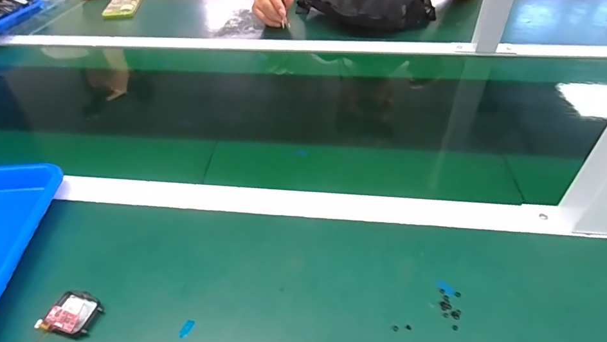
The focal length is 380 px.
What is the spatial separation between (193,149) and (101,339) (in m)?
0.27

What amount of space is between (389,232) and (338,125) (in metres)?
0.89

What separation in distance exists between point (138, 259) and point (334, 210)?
0.744 feet

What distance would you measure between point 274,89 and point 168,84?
38.8cm

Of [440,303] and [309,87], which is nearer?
[440,303]

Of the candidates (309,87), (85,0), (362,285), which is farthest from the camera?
(309,87)

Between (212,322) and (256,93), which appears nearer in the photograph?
(212,322)

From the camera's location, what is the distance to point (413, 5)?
2.573 feet

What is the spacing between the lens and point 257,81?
1.35 m

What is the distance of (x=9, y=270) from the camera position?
38.7 cm

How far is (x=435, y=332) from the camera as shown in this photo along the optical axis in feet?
1.20

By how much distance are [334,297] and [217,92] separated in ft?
3.81

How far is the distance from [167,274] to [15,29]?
801 millimetres

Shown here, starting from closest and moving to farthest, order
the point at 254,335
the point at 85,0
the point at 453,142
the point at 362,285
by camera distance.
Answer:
the point at 254,335
the point at 362,285
the point at 453,142
the point at 85,0

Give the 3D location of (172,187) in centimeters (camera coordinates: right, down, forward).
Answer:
(-17.3, 2.1, 50.2)

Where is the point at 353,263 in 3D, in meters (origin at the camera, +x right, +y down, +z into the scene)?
(0.053, 0.096, 0.413)

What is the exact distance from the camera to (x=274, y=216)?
459mm

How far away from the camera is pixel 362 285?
0.40m

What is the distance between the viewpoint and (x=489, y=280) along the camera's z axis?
0.40m

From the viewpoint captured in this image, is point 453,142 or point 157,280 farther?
point 453,142

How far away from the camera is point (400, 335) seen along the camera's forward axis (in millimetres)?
362

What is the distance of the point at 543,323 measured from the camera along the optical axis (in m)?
0.37

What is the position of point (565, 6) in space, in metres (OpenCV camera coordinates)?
(0.582, -0.367, 0.853)
